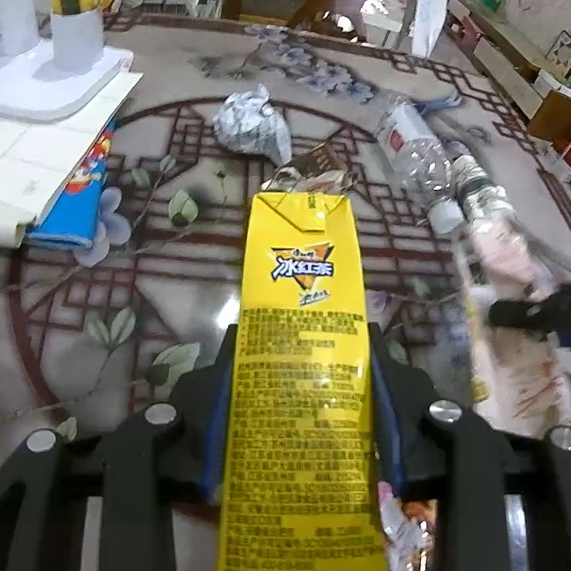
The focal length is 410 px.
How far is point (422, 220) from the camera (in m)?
0.398
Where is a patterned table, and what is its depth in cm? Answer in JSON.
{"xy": [75, 294], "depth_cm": 26.0}
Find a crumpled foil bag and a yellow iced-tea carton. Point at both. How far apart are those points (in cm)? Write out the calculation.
Crumpled foil bag: pixel (252, 124), depth ≈ 35.6 cm
Yellow iced-tea carton: pixel (300, 280), depth ≈ 12.1 cm
Gap in the image plane ≈ 12.0 cm
Depth gap = 35.6 - 12.1 = 23.5 cm
Total distance = √(gap in the image plane² + depth gap²) = √(12.0² + 23.5²) = 26.4 cm
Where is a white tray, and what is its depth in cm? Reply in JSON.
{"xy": [42, 81], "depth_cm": 34.1}
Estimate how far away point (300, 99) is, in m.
0.487
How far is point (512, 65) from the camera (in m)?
2.489
